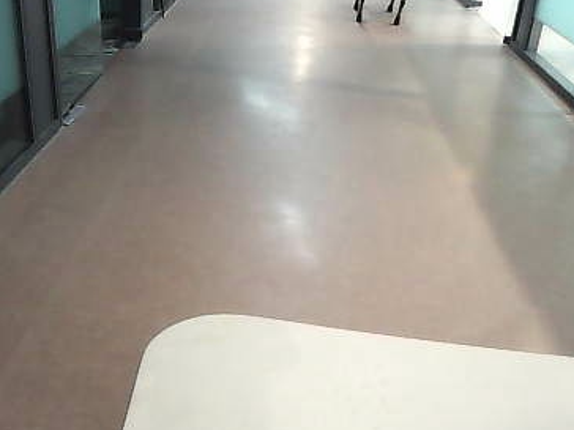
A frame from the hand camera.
Please report the distance between the lens and the surface at (369, 98).
3.13 m

Given the surface at (376, 359) and the surface at (46, 213), return the one farther from the camera.
the surface at (46, 213)

what is distance of the surface at (325, 70) to the camera
3.44 m

Which sits in front relative to the camera, the surface at (467, 207) or the surface at (570, 55)?
the surface at (467, 207)

From the camera, how far is the surface at (11, 73)?
2.08 m

Straight-line distance, the surface at (570, 55) to the surface at (325, 70)?
1.12 m

